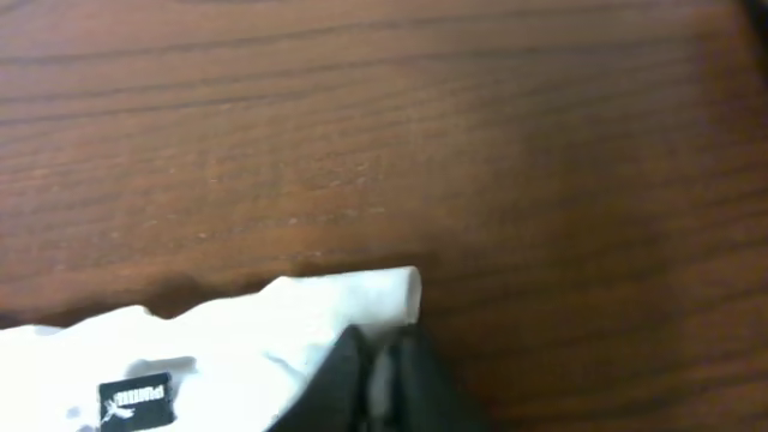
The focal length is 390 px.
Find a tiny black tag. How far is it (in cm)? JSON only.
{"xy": [137, 409], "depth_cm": 9.8}
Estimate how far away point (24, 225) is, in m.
0.138
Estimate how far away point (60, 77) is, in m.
0.164
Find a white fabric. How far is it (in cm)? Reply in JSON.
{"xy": [257, 337], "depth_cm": 10.3}
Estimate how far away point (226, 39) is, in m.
0.155
